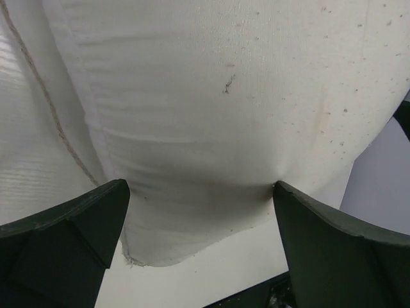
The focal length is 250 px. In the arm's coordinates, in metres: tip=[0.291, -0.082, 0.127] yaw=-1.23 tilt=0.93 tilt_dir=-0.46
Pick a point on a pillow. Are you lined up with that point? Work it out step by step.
Pillow: pixel (211, 102)
Going straight down, the gripper lands at: (200, 183)
Error right in the image ~ -0.007 m, ignoring height (the point only appears right of the landing spot because of the viewpoint)
Error up in the image ~ 0.049 m
Image right, in the arm's axes = (cos(yaw), sin(yaw)) = (cos(-1.23), sin(-1.23)) = (0.334, -0.942)
Image up, in the arm's axes = (-sin(yaw), cos(yaw)) = (0.942, 0.334)
Move = error right * image right + error up * image up = -0.007 * (0.334, -0.942) + 0.049 * (0.942, 0.334) = (0.044, 0.023) m
Goal = tip + move = (0.291, -0.082) + (0.044, 0.023) = (0.335, -0.059) m
Distance to move = sqrt(0.044**2 + 0.023**2) = 0.050 m
Lined up (within 0.02 m)? 0.050 >= 0.02, so no
